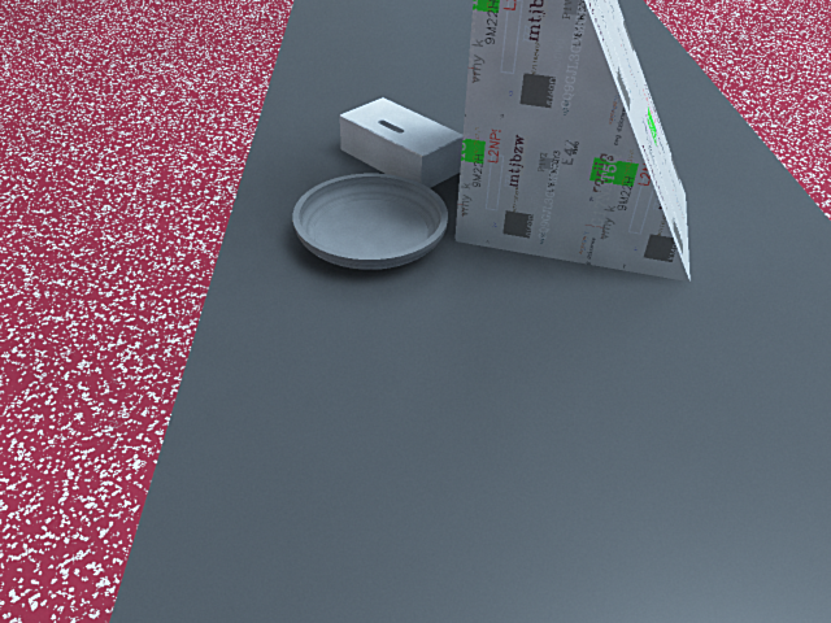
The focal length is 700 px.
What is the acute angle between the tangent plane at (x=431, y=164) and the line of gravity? 0 degrees
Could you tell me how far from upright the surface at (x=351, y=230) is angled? 90 degrees
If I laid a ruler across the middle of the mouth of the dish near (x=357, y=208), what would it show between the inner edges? 0.064 m
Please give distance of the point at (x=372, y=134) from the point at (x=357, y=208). 0.047 m
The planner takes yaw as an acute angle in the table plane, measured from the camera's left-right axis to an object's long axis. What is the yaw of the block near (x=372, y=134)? 45 degrees
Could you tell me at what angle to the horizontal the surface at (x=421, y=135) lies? 0 degrees
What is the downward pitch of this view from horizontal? 41 degrees
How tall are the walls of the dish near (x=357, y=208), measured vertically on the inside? 0.010 m
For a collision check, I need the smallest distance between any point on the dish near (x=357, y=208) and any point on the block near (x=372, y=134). 0.009 m
